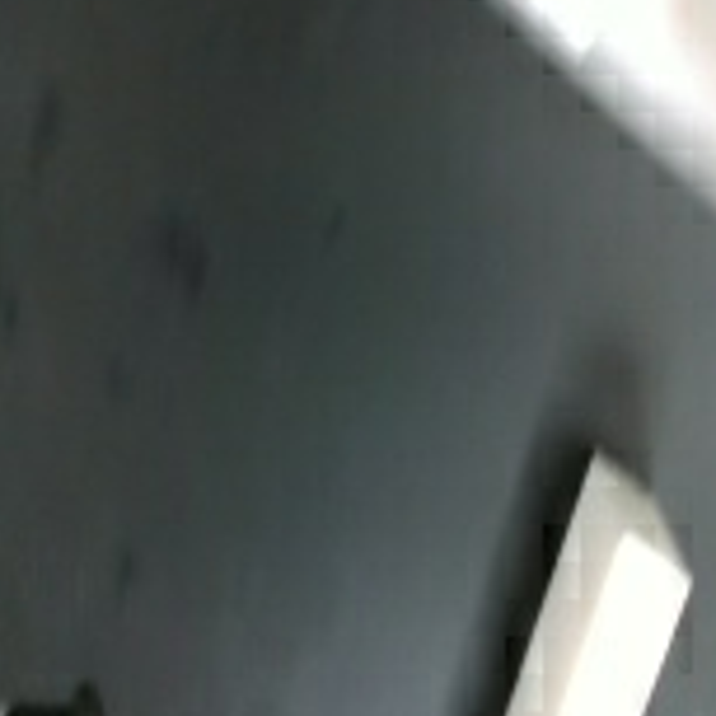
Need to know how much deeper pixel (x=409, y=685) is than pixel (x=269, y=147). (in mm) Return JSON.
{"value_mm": 32}
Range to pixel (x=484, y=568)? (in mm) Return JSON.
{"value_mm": 233}
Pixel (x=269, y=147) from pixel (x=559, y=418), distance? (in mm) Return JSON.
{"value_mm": 98}
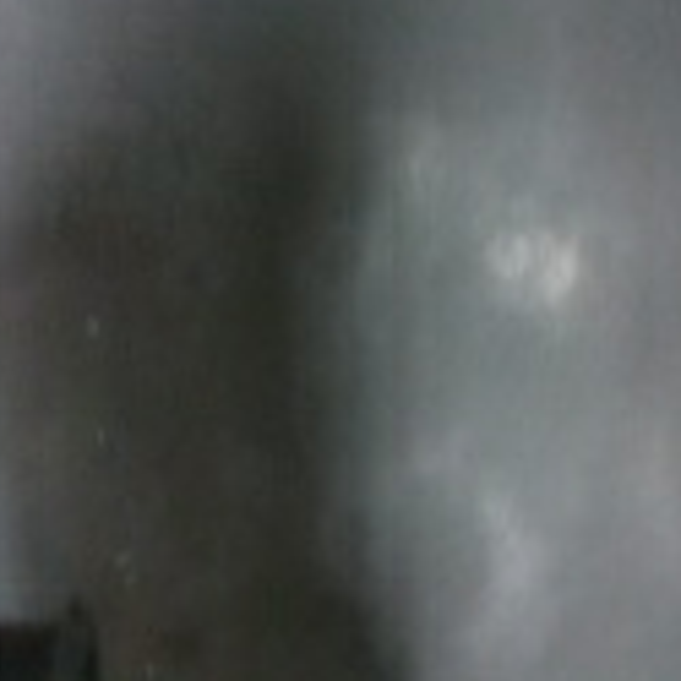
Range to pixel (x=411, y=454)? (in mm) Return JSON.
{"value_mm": 149}
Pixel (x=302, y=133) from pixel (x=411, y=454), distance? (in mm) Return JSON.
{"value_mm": 39}
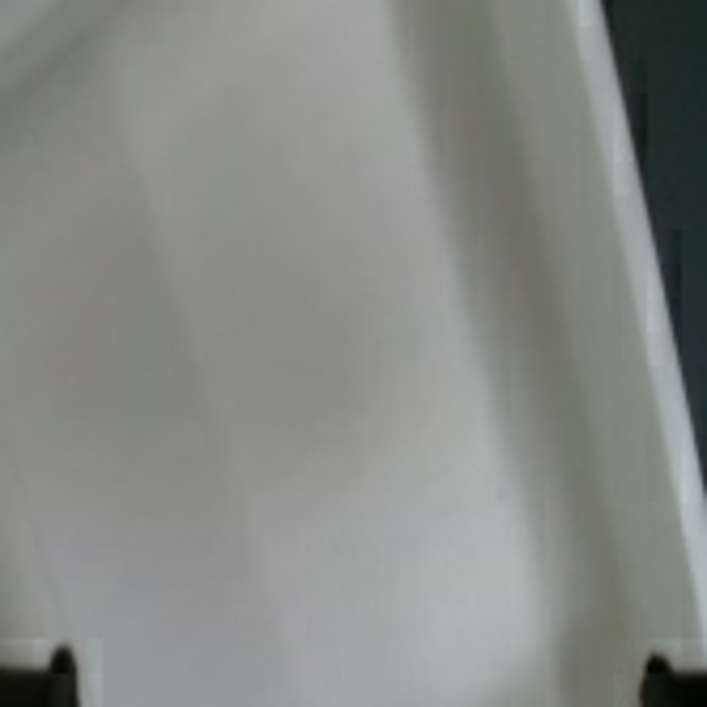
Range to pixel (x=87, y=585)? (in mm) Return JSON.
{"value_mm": 129}
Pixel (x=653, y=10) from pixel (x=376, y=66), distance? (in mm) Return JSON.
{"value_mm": 56}
